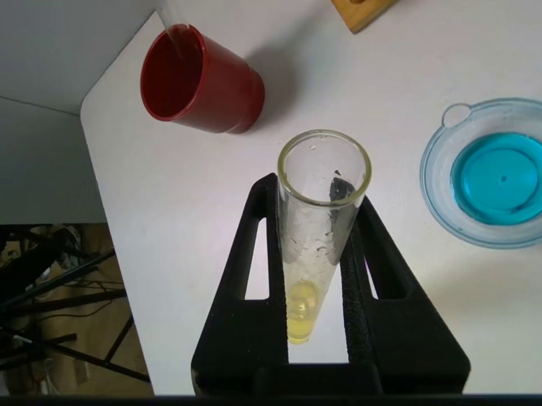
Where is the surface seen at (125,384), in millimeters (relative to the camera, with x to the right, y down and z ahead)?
(-690, 861, 1731)

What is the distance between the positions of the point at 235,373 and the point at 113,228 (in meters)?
0.475

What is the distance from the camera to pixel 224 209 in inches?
15.21

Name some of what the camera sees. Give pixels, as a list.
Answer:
- beaker [507, 172]

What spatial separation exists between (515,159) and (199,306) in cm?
32.4

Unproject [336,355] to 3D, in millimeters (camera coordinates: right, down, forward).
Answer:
(55, 129, 307)

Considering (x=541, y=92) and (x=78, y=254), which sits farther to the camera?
(x=78, y=254)

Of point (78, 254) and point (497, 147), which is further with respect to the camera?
point (78, 254)

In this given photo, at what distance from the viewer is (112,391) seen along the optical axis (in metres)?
1.788

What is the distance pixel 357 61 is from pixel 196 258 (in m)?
0.261

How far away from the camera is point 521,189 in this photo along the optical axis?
237 mm

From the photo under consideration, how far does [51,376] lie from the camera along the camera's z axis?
213.1cm

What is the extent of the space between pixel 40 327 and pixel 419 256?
256.0 cm

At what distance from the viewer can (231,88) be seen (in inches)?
12.24

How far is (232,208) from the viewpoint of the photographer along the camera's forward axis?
1.247 ft

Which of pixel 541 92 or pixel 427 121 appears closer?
pixel 541 92

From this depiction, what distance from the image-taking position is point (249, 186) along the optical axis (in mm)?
368

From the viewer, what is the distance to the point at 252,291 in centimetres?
35.9
